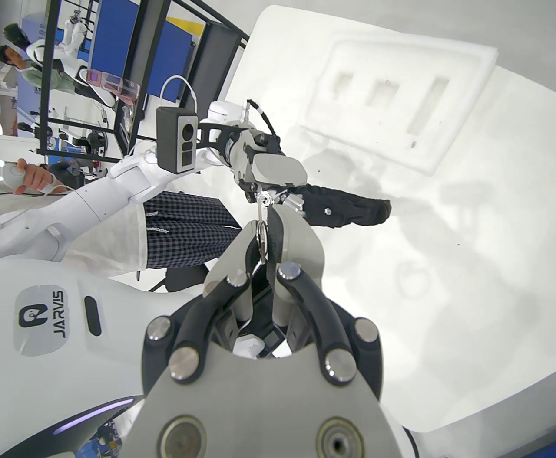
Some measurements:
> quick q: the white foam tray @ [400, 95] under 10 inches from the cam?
No
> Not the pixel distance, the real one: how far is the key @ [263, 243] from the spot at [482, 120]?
The distance is about 17.2 inches.
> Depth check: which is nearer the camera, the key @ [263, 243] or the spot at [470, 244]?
Should be the key @ [263, 243].
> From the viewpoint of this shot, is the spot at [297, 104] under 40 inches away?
Yes
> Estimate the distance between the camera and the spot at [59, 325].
The depth is 9.9 inches.
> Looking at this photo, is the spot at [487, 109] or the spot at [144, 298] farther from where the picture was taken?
The spot at [144, 298] lies farther out.
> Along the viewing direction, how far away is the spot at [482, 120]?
The spot at [482, 120] sits about 12.1 inches away.
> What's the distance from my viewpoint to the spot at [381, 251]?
It's roughly 16.6 inches from the lens.
